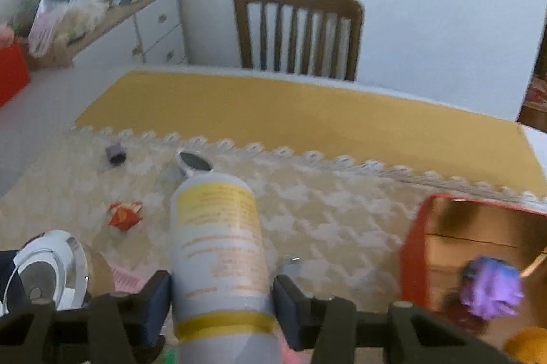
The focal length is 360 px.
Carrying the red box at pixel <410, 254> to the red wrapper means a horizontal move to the left in the frame.
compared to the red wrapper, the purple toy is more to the right in this shot.
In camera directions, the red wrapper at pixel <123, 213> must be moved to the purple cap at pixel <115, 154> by 3.3 cm to the left, 6.6 cm up and 7.6 cm forward.
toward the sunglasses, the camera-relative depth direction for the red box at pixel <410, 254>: farther
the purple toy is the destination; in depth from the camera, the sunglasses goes closer
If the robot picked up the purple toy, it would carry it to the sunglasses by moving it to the left in the frame.
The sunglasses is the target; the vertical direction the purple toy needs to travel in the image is up.
